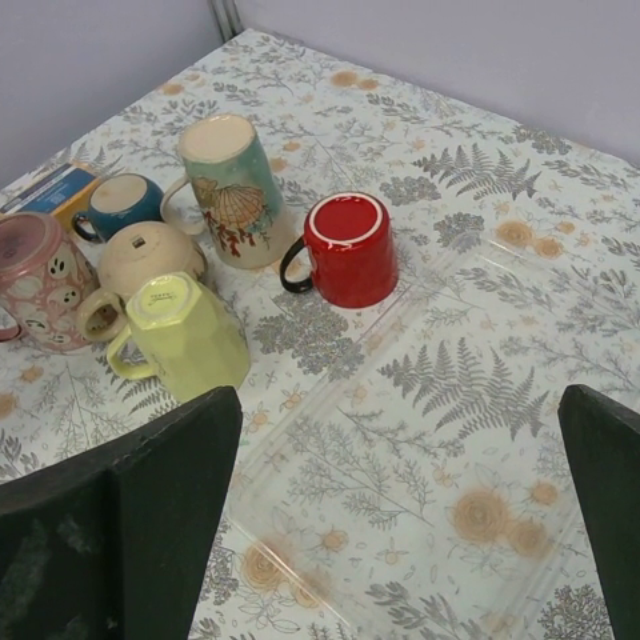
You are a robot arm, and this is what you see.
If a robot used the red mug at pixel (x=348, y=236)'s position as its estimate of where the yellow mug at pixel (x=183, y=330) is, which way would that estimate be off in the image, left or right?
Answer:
right
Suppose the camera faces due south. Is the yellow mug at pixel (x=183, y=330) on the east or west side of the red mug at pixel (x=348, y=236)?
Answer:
east
